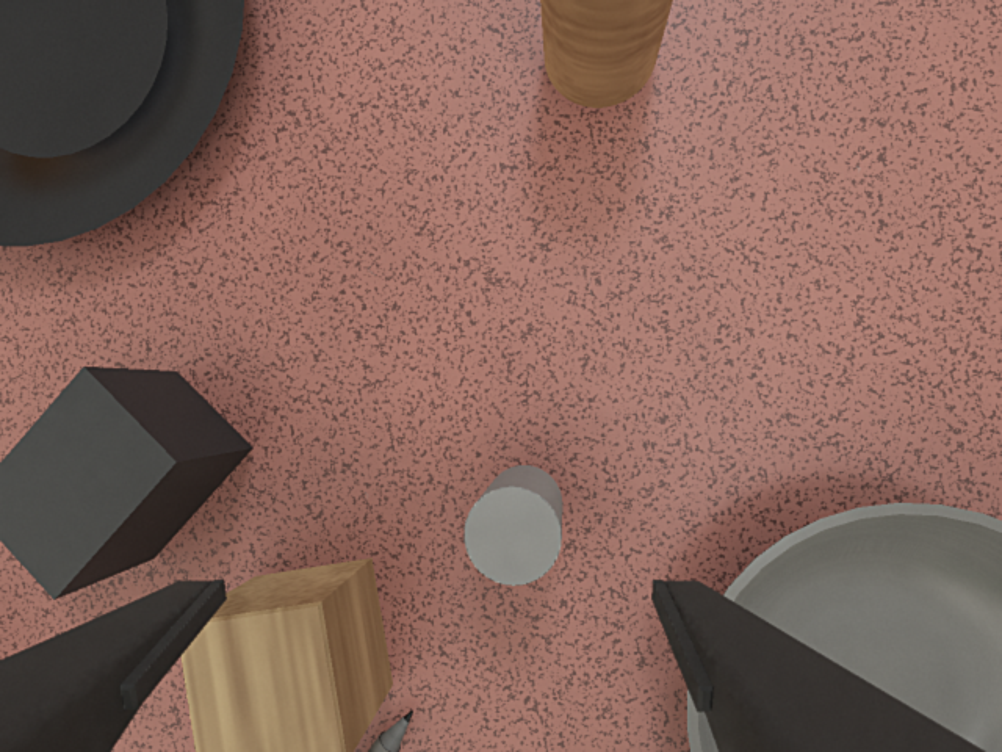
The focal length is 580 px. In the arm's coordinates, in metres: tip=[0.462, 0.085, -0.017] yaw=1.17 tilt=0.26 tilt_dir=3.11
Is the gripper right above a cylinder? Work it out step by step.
Cylinder: at (515, 527)
Going straight down, the gripper lands at: (477, 527)
Gap right in the image ≈ 0.010 m
Gap up in the image ≈ 0.000 m
Image right, in the arm's axes = (cos(yaw), sin(yaw)) = (cos(1.17), sin(1.17)) = (0.390, 0.921)
Image up, in the arm's axes = (-sin(yaw), cos(yaw)) = (-0.921, 0.390)
Move = gap right * image right + gap up * image up = 0.010 * (0.390, 0.921) + 0.000 * (-0.921, 0.390) = (0.004, 0.009) m
Target = tip + move = (0.462, 0.085) + (0.004, 0.009) = (0.466, 0.094) m
Length of the move = sqrt(0.004^2 + 0.009^2) = 0.010 m
Lined up (within 0.02 m)? 0.010 < 0.02, so yes
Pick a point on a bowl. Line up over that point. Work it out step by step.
Bowl: at (891, 608)
Going straight down, the gripper lands at: (477, 527)
Gap right in the image ≈ 0.122 m
Gap up in the image ≈ -0.032 m
Image right, in the arm's axes = (cos(yaw), sin(yaw)) = (cos(1.17), sin(1.17)) = (0.390, 0.921)
Image up, in the arm's axes = (-sin(yaw), cos(yaw)) = (-0.921, 0.390)
Move = gap right * image right + gap up * image up = 0.122 * (0.390, 0.921) + (-0.032) * (-0.921, 0.390) = (0.077, 0.100) m
Target = tip + move = (0.462, 0.085) + (0.077, 0.100) = (0.539, 0.185) m
Length of the move = sqrt(0.077^2 + 0.100^2) = 0.126 m
Lined up before the move (within 0.02 m)? 0.126 >= 0.02, so no
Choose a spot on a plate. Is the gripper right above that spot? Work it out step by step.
Plate: at (102, 105)
Going straight down, the gripper lands at: (477, 527)
Gap right in the image ≈ -0.143 m
Gap up in the image ≈ 0.141 m
Image right, in the arm's axes = (cos(yaw), sin(yaw)) = (cos(1.17), sin(1.17)) = (0.390, 0.921)
Image up, in the arm's axes = (-sin(yaw), cos(yaw)) = (-0.921, 0.390)
Move = gap right * image right + gap up * image up = -0.143 * (0.390, 0.921) + 0.141 * (-0.921, 0.390) = (-0.186, -0.077) m
Target = tip + move = (0.462, 0.085) + (-0.186, -0.077) = (0.276, 0.008) m
Length of the move = sqrt((-0.186)^2 + (-0.077)^2) = 0.201 m
Lined up (within 0.02 m)? 0.201 >= 0.02, so no
